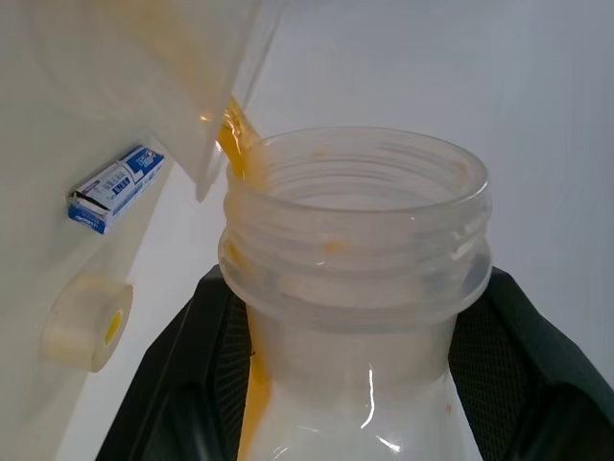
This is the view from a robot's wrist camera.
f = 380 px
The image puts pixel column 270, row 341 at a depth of 7.6 centimeters.
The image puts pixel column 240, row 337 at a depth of 7.4 centimeters.
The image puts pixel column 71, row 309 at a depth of 40.9 centimeters.
